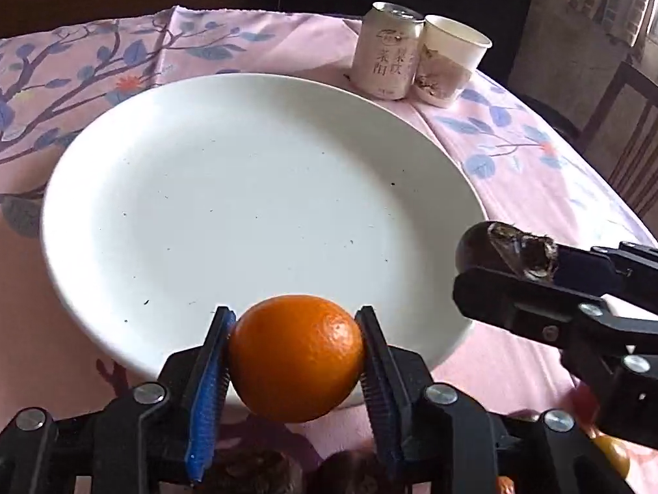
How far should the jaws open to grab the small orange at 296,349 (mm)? ~35 millimetres
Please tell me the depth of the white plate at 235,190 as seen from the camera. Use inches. ~9.8 inches
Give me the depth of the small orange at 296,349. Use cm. ~9.4 centimetres
